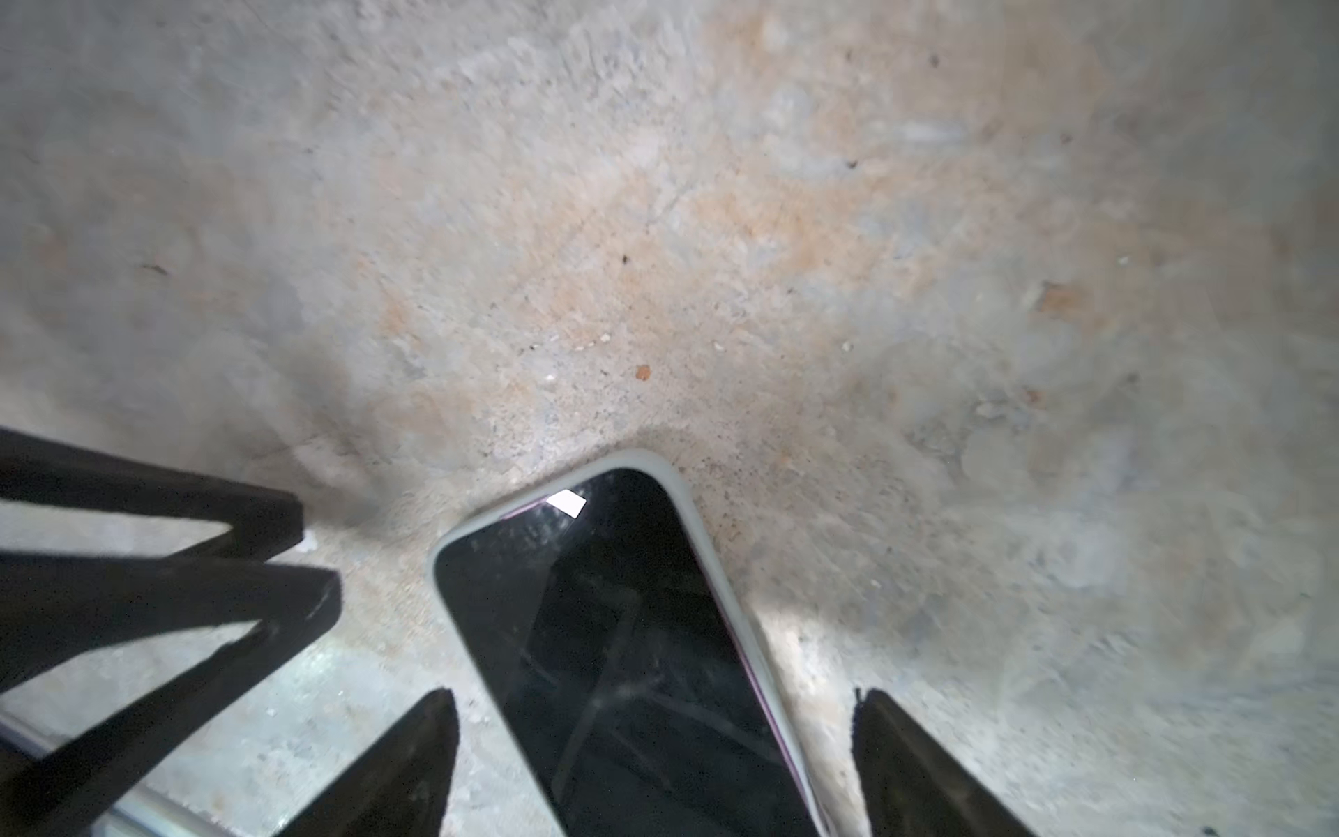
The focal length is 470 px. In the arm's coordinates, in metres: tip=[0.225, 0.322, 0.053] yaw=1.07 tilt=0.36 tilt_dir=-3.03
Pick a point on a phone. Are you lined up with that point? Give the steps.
Phone: pixel (593, 608)
Where the gripper would land: (660, 653)
Error right in the picture ≈ -0.017 m
Error up in the picture ≈ 0.010 m
Picture right, in the arm's axes = (cos(yaw), sin(yaw)) = (cos(1.07), sin(1.07)) = (0.480, 0.877)
Picture up, in the arm's axes = (-sin(yaw), cos(yaw)) = (-0.877, 0.480)
Move = error right × picture right + error up × picture up = -0.017 × (0.480, 0.877) + 0.010 × (-0.877, 0.480) = (-0.017, -0.010) m
Target = tip + move = (0.225, 0.322) + (-0.017, -0.010) = (0.208, 0.312) m
Length of the move = √((-0.017)² + (-0.010)²) = 0.01972 m
Lined up (within 0.02 m)? 0.01972 < 0.02, so yes
